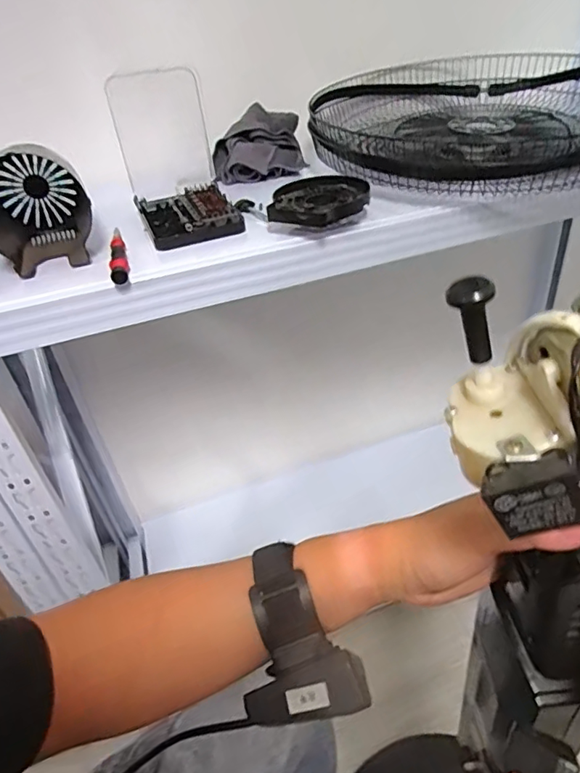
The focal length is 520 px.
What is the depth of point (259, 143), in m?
0.78
